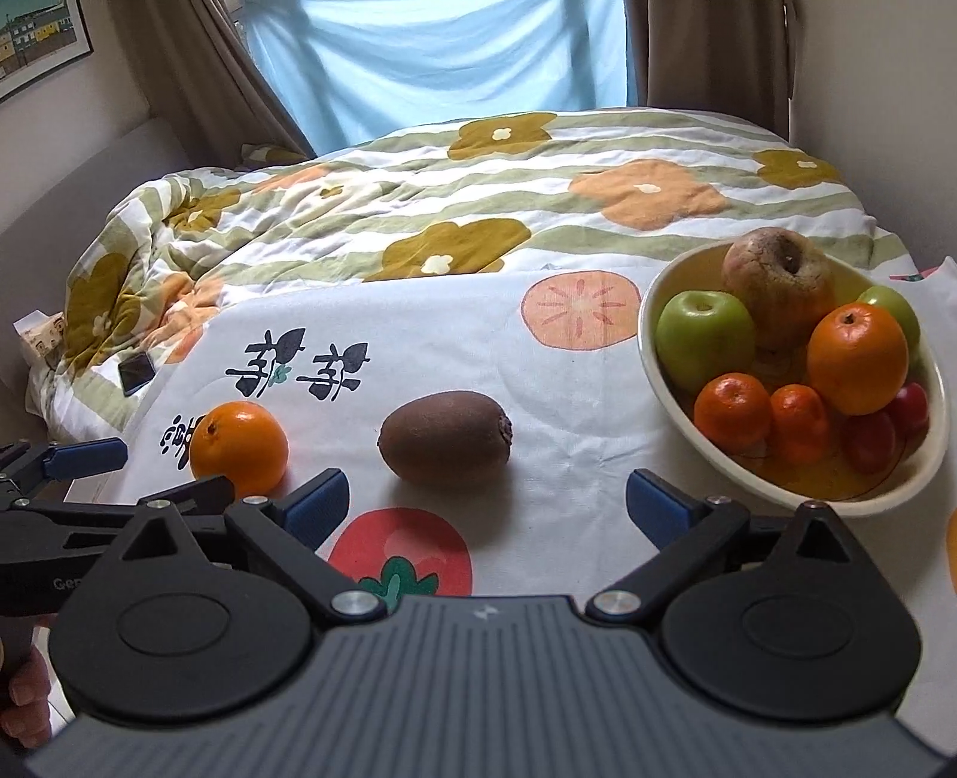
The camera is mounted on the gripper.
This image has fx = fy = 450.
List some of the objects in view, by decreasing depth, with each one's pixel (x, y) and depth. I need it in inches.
1. brown curtain: [194, 70]; 43.7 in
2. brown curtain: [734, 57]; 38.0 in
3. black smartphone: [136, 371]; 27.1 in
4. orange fruit: [589, 310]; 11.4 in
5. orange fruit: [241, 441]; 8.2 in
6. brown kiwi: [459, 438]; 8.0 in
7. green apple: [701, 337]; 7.6 in
8. orange fruit: [733, 411]; 6.5 in
9. orange fruit: [800, 434]; 6.4 in

